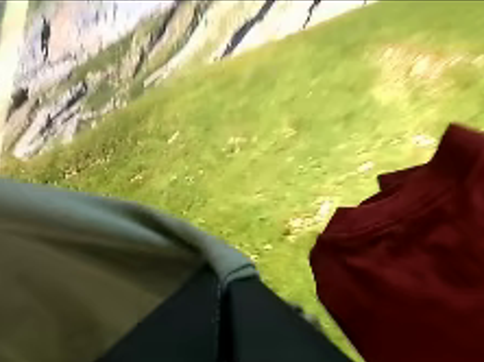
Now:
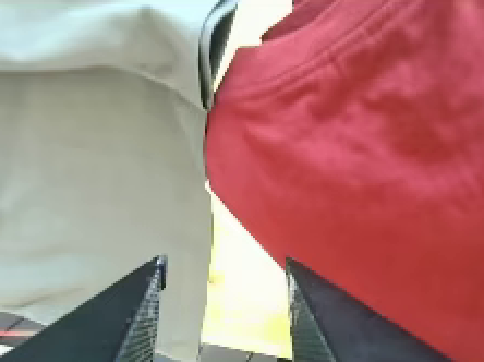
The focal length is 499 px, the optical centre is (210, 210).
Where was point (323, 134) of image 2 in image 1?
[384, 266]
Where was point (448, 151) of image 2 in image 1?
[465, 283]
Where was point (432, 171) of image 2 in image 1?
[456, 295]
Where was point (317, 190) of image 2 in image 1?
[378, 303]
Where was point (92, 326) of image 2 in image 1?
on the gripper
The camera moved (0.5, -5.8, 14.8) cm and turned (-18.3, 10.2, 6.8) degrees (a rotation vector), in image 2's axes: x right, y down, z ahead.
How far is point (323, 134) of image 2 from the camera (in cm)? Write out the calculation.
Same point in image 1: (384, 266)
Lens distortion: small
With the camera's turn undone = (384, 266) rotated by (18.3, -10.2, -6.8) degrees = (287, 90)
Disparity in y = 90 - 134 = -44 px
Pixels from centre = 90 - 210 = -120 px
Depth = (focal length * move down - pixels from centre * move ahead) / disparity = (499 * (-5.8) - (-120) * 14.8) / (-44) = (-2894.2 - (-1776)) / (-44) = -1118.2 / (-44) = 25.4 cm
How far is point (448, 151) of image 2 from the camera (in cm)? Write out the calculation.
Same point in image 1: (465, 283)
Lens distortion: small
With the camera's turn undone = (465, 283) rotated by (18.3, -10.2, -6.8) degrees = (361, 99)
Disparity in x = 361 - 448 = -87 px
Pixels from centre = 361 - 210 = 151 px
Depth = (focal length * move right - pixels from centre * move ahead) / disparity = (499 * 0.5 - 151 * 14.8) / (-87) = (249.5 - 2234.8) / (-87) = -1985.3 / (-87) = 22.8 cm
